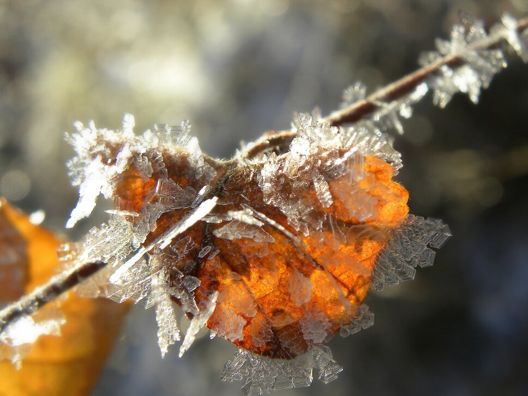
Estimate the distance between the camera and the crystal cluster seen at (249,239). I need it in cm. Roughly is fine. Write numbers in words. Answer: Five centimetres.
Estimate the distance between the camera and the transparent ice shard seen at (280,370). I need it in cm. Roughly is fine. Write numbers in words. Answer: Five centimetres.
Estimate the distance between the camera and point (304,220). I need it in cm. Roughly is fine. Write numbers in words. Answer: Five centimetres.
Estimate the distance between the camera and point (122,256). I need it in cm. Roughly is fine. Write numbers in words. Answer: Five centimetres.
Estimate the distance between the camera and point (310,249). I need it in cm. Roughly is fine. Write numbers in words. Answer: Five centimetres.
Estimate the distance between the camera and point (369,261). I need it in cm. Roughly is fine. Write numbers in words. Answer: Five centimetres.
What is the Euclidean distance between the transparent ice shard seen at (280,370) and the crystal cluster seen at (249,239) in cm? Roughly is fine. Write numbers in words. Answer: One centimetre.
In the actual world, point (369,261) is how far from point (122,256) in cm? Roughly is fine. Write numbers in words. Answer: Two centimetres.
